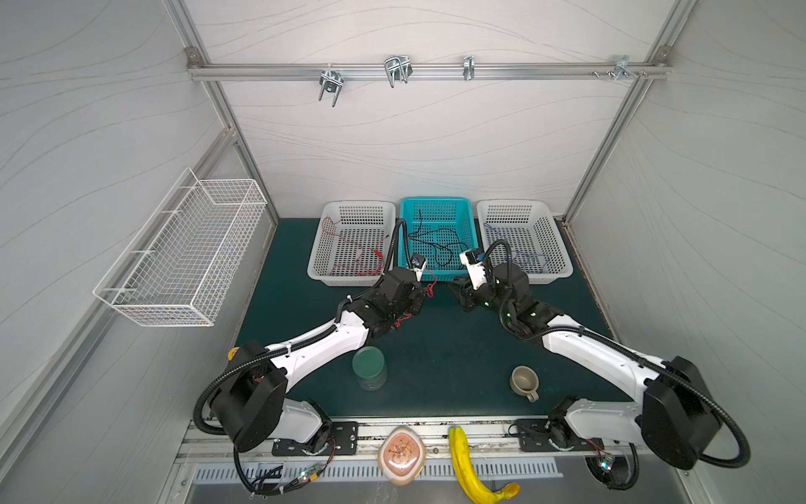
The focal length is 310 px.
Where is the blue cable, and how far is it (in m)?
(544, 269), 1.075 m
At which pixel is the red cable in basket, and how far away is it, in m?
(379, 254), 1.118 m
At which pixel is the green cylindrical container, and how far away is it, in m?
(369, 367), 0.758 m
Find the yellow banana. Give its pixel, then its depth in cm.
(461, 460), 67.4 cm
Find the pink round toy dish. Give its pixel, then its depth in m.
(403, 453), 0.706 m
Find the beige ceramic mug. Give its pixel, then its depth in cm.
(524, 379), 84.2 cm
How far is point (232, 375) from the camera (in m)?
0.42
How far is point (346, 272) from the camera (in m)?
1.07
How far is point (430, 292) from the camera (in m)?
0.86
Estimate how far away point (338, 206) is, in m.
1.16
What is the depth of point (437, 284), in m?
0.85
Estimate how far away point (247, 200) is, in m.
0.74
